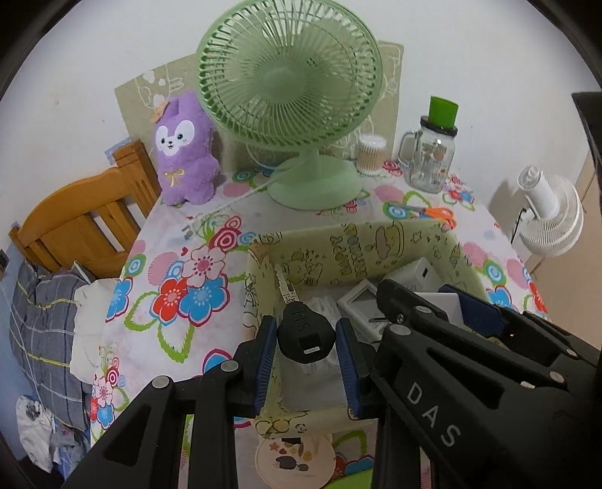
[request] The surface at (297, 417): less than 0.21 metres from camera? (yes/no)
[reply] Yes
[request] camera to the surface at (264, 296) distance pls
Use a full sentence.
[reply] The camera sees the surface at (264, 296) at a depth of 0.192 metres.
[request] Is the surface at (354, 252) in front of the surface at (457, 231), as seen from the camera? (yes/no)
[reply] Yes
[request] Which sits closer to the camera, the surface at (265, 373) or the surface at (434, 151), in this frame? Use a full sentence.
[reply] Of the surface at (265, 373) and the surface at (434, 151), nearest the camera position is the surface at (265, 373).
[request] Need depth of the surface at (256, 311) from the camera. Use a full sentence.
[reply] The distance between the lens and the surface at (256, 311) is 0.161 metres.
